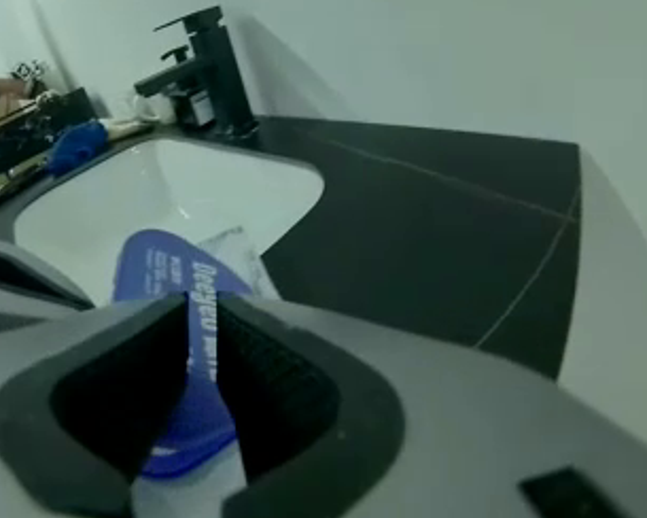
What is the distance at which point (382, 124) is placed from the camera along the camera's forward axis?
358 mm

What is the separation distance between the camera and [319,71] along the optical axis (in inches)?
13.73

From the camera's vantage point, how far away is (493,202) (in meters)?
0.24

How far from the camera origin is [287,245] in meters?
0.25

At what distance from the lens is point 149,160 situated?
50.5 cm

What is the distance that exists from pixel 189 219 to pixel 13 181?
0.37 m

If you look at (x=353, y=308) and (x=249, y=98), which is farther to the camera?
(x=249, y=98)

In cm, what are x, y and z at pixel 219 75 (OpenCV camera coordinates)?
(-12.6, -23.7, 35.7)

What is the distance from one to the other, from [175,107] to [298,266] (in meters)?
0.41

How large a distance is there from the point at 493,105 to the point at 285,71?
25.0 cm

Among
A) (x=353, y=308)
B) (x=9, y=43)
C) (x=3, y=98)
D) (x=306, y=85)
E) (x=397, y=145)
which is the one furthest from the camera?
(x=9, y=43)

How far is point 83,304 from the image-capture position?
0.14m

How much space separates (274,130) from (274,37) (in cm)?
12.5

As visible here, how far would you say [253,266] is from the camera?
19.2 cm

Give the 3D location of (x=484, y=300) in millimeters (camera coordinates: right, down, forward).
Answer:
(91, 26, 195)

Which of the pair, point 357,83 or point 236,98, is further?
point 236,98

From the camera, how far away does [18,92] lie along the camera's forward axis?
2.621ft
